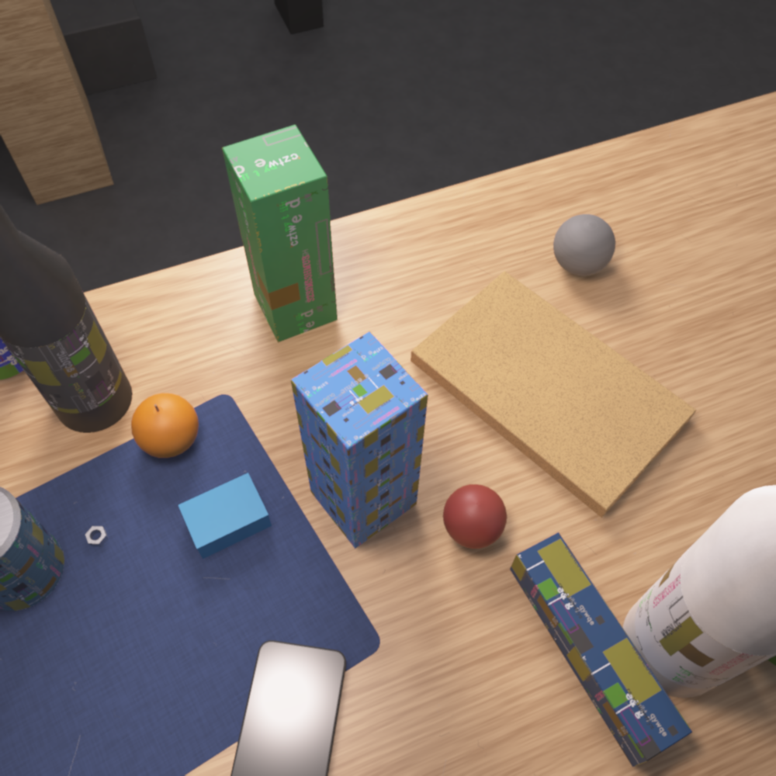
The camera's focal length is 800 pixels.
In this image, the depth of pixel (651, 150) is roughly 99.2 centimetres.
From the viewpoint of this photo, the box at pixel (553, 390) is 79.0 centimetres away.
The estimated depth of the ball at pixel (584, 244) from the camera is 83.8 centimetres.
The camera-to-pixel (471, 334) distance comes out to 82.3 centimetres.
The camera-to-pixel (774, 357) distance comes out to 83.7 centimetres.
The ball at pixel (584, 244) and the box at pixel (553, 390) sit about 16.5 centimetres from each other.
